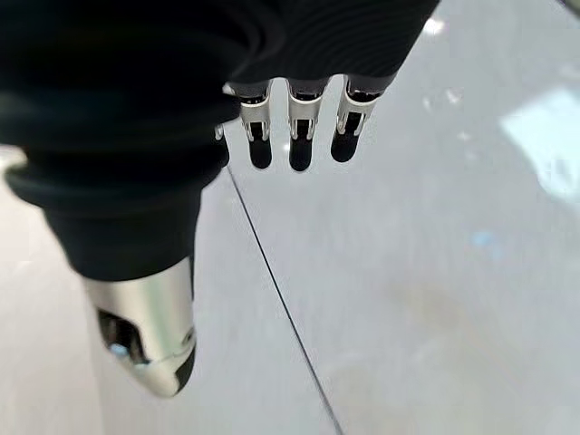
distance camera to the spot at [93, 214] ... 5 centimeters.
more remote of the spot at [543, 36] and the spot at [422, 311] ... The spot at [543, 36].
depth order the spot at [356, 46] vs the spot at [126, 305] - farther ... The spot at [126, 305].
the spot at [443, 299] depth ... 39 centimeters.
distance between the spot at [443, 299] and the spot at [543, 36] ... 47 centimeters.
camera range to the spot at [473, 298] ... 39 centimeters.
the spot at [422, 311] → the spot at [473, 298] length ... 7 centimeters.
line length the spot at [126, 305] to the spot at [93, 214] ... 5 centimeters.
